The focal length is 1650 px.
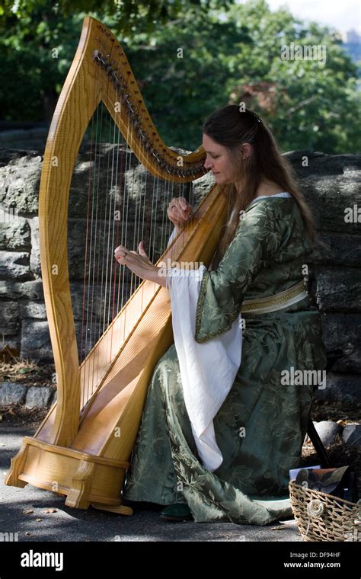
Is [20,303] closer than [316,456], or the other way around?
[316,456]

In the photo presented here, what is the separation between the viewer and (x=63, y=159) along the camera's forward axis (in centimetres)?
490

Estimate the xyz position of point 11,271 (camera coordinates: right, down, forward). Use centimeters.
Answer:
(-94, -10, 912)

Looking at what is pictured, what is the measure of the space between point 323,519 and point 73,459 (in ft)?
2.91

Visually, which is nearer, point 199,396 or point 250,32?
point 199,396

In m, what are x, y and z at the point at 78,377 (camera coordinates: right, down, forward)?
(-0.34, 0.29, 5.42)

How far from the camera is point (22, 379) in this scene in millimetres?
8753

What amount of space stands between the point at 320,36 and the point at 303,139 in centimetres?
1091

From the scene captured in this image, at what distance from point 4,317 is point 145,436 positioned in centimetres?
349

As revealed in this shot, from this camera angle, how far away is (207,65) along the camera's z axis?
27846mm

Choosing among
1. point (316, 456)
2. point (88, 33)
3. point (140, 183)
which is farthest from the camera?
point (140, 183)

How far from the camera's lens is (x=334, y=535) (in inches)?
197

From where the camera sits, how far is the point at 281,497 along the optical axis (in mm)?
5978

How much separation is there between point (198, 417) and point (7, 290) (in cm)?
362

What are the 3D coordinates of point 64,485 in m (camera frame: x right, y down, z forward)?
(-0.38, 0.65, 5.46)

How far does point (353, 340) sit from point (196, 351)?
2364mm

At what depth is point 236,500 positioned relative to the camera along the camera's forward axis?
18.6ft

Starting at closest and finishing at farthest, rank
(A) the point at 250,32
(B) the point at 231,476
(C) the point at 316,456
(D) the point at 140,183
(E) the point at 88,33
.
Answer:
1. (E) the point at 88,33
2. (B) the point at 231,476
3. (C) the point at 316,456
4. (D) the point at 140,183
5. (A) the point at 250,32

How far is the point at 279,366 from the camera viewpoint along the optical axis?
6.02 metres

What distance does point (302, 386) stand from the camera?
20.1ft

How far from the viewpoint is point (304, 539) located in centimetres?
522

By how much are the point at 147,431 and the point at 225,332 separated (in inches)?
17.6

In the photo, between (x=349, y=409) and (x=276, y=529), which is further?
(x=349, y=409)
